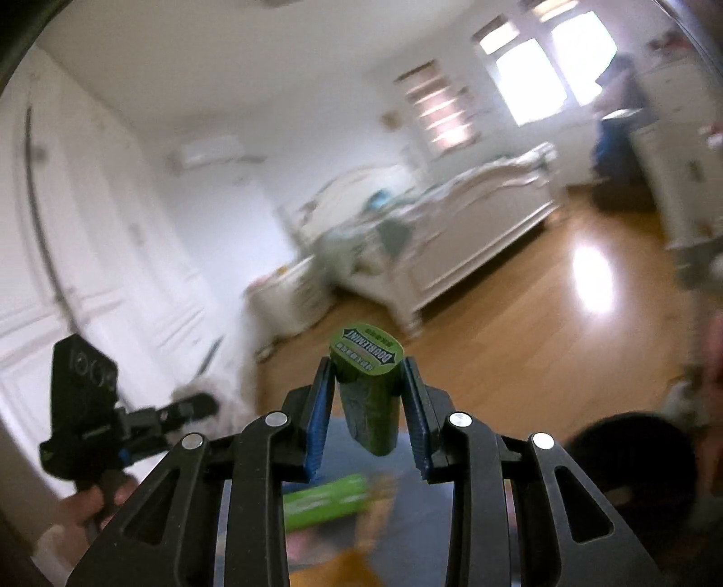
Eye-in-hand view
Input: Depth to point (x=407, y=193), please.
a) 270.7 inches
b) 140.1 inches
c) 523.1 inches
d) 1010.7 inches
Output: b
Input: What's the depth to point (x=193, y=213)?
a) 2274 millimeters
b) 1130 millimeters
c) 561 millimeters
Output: a
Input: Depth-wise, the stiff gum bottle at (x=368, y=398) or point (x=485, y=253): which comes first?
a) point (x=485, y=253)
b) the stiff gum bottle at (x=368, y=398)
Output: b
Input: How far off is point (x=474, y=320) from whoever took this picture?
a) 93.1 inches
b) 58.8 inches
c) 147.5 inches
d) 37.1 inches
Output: b
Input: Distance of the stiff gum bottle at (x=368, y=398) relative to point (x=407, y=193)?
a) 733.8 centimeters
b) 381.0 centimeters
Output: b
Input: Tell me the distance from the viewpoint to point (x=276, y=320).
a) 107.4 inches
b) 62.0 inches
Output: a
